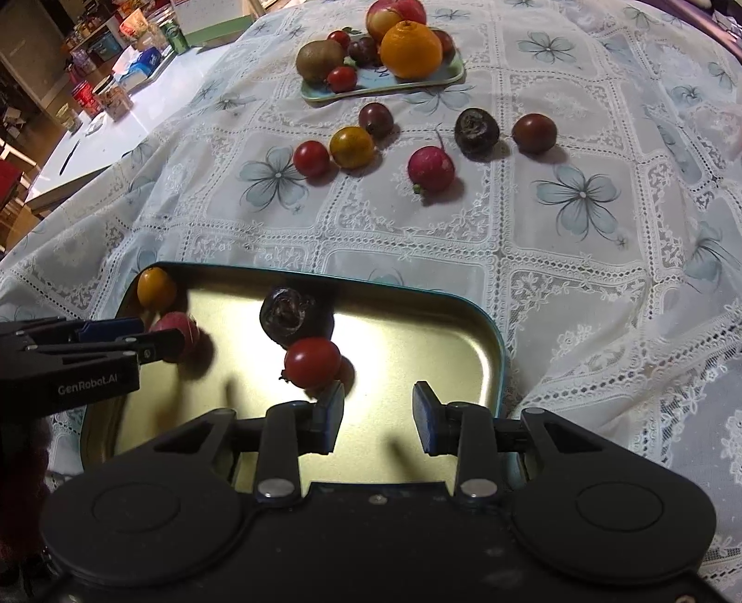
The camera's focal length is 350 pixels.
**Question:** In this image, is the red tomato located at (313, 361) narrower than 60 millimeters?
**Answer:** yes

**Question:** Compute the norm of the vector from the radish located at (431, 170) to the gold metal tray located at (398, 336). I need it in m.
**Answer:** That's roughly 0.122 meters.

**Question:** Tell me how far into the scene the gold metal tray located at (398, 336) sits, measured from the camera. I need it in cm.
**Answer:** Around 22.6 centimeters.

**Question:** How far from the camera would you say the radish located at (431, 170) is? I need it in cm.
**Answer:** Looks like 23.8 centimeters.

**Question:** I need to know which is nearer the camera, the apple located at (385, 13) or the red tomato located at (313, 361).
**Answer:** The red tomato is the nearer one.

